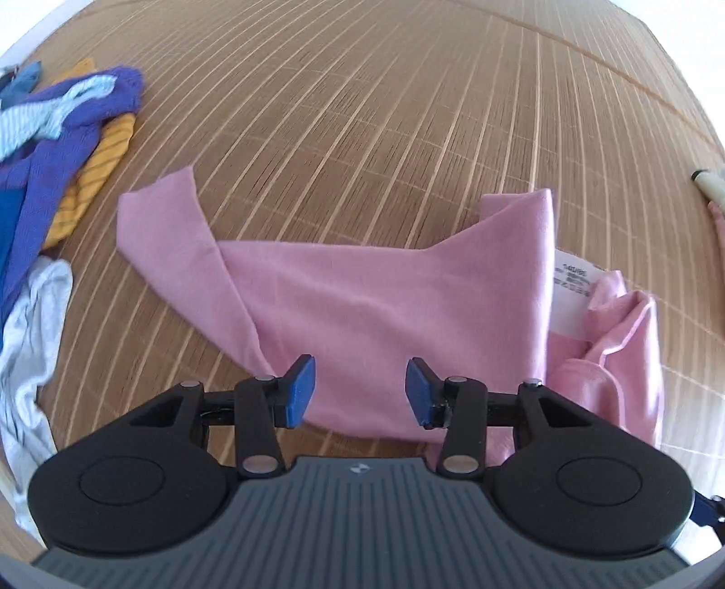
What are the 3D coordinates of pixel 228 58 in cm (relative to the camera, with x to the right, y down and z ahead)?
(-16.5, -27.9, 31.9)

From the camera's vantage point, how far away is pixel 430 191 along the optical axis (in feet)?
0.813

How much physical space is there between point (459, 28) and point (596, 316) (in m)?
0.410

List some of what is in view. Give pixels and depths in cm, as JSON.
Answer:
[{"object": "woven bamboo mat", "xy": [362, 113], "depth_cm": 27.7}, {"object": "soft pink fleece garment", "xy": [385, 308], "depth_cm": 21.5}]

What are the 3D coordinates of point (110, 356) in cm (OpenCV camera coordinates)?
(-19.8, 5.3, 20.7)

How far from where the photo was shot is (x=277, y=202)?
24.3 centimetres

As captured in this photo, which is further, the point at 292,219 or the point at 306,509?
the point at 292,219

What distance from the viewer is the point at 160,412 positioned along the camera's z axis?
0.253ft

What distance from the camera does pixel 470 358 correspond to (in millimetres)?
197

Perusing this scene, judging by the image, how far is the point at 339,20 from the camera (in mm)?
352

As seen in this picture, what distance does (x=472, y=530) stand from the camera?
0.043m

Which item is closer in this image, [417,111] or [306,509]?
[306,509]

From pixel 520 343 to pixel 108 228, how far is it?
341 millimetres

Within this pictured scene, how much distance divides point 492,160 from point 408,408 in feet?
0.690

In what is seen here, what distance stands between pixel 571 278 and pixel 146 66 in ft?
1.877

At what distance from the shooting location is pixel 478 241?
217mm

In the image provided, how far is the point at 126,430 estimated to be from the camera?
0.061m

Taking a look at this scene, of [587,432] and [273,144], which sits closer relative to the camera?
[587,432]
